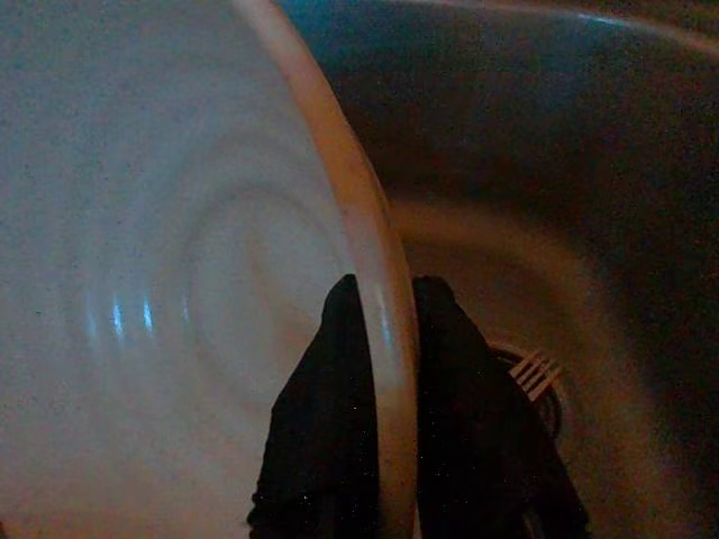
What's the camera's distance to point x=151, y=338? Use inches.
Point x=151, y=338 sits about 5.9 in away.
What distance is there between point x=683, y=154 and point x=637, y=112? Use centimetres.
Around 3.5 cm, point to point.
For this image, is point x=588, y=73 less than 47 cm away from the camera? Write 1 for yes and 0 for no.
1
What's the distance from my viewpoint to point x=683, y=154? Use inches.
I'd say 9.9 in.
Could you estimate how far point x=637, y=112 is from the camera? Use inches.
10.3 in from the camera.
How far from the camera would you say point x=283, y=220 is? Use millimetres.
Looks like 117 mm.
